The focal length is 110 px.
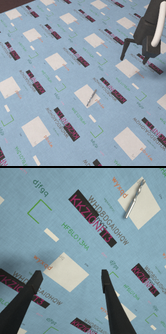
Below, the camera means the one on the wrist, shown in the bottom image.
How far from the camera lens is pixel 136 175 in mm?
190

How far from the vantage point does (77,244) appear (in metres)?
0.216

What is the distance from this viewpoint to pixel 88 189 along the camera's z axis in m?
0.189

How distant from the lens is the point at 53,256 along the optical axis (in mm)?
218

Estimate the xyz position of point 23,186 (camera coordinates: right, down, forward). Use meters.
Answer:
(-0.089, -0.097, 0.177)

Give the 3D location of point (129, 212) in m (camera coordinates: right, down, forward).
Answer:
(0.085, -0.069, 0.202)

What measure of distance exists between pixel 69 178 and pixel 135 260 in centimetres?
20.1

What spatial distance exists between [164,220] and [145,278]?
13.5 centimetres

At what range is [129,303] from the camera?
0.922 ft

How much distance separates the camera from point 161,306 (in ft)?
0.988

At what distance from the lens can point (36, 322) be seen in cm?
26.1

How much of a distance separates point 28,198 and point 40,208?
21mm

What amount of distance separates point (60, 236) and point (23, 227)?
61mm

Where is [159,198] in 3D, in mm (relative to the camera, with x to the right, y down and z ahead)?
(144, -100, 207)

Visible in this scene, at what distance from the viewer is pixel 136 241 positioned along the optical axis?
22.9 cm

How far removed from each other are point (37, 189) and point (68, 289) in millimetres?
191

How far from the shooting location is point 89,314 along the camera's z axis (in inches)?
10.82
